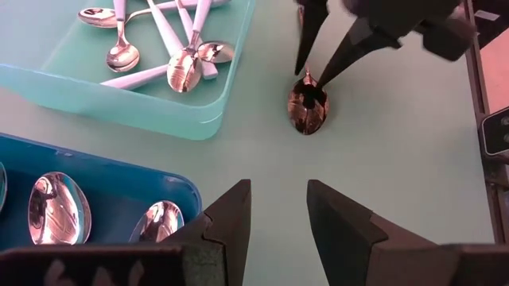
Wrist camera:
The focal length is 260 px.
sideways alignment to the shiny silver spoon near [59, 209]: Left by 0.14 m.
in-plane offset from the gripper axis to the teal bin near [53, 48]: Left by 0.20 m, up by 0.06 m.
TCP to the shiny silver spoon near [59, 209] along tool axis: 0.05 m.
remaining stroke from the gripper tips to the all-silver spoon near [308, 98]: 0.14 m.
the teal bin near [53, 48] offset from the gripper tips along pointing direction: 0.16 m.
the shiny silver spoon near [59, 209] height off gripper centerline, wrist view: Down by 0.04 m.
shift to point the jaws at the all-silver spoon near [308, 98]: Right by 0.04 m, up by 0.01 m.
